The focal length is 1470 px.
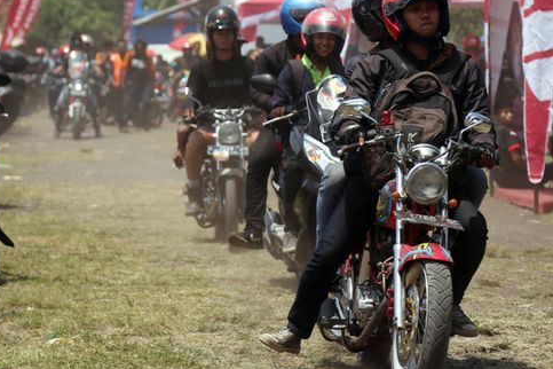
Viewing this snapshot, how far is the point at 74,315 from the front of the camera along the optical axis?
26.7 ft

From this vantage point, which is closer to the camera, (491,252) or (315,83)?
(315,83)

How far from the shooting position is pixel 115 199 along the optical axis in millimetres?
16227

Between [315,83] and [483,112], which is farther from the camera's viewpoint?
[315,83]

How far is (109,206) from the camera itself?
50.5 feet

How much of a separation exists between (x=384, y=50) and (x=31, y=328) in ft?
8.60

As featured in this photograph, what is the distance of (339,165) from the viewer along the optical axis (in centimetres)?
685

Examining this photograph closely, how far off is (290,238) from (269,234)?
623mm

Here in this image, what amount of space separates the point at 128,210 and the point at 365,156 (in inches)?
358

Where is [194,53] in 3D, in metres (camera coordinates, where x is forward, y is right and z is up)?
(37.78, -2.12, 3.38)

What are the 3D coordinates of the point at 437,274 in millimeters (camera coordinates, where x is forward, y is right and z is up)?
(5738, 630, -351)

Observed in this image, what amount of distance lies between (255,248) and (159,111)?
23757mm

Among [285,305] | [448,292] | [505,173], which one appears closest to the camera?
[448,292]

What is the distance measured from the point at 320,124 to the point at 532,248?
455 cm

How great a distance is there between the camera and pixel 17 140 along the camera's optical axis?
91.4ft

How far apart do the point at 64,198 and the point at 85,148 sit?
9.45m

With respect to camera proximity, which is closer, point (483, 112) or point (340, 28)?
point (483, 112)

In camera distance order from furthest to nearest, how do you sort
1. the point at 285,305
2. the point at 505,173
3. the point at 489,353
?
the point at 505,173
the point at 285,305
the point at 489,353

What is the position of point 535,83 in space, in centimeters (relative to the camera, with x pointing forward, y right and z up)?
(1359, 240, 94)

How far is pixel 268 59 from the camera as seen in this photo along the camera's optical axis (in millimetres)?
10441

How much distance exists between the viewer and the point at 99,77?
3043cm

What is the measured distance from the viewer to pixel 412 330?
5.91 metres

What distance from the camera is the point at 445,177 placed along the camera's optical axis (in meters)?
5.82
